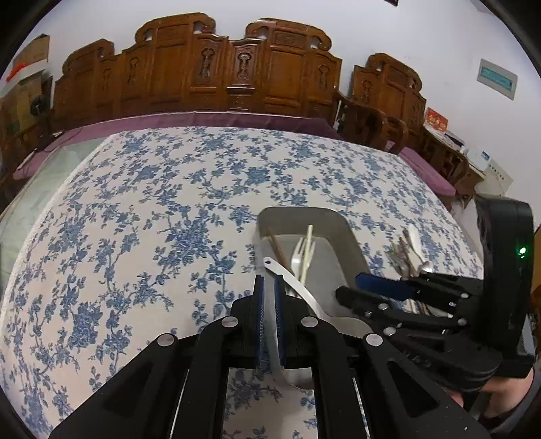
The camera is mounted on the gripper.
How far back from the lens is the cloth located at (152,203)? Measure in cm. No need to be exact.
Somewhere near 31 centimeters.
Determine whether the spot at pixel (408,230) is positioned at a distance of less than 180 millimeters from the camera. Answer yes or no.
no
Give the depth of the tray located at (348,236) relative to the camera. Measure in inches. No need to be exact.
The camera is 10 inches from the tray located at (348,236).
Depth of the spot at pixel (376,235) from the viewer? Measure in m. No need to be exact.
Looks like 0.34 meters.
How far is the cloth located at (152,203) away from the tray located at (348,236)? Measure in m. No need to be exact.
The distance is about 0.31 meters.
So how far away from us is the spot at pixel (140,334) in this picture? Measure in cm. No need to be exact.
17 centimeters or so.
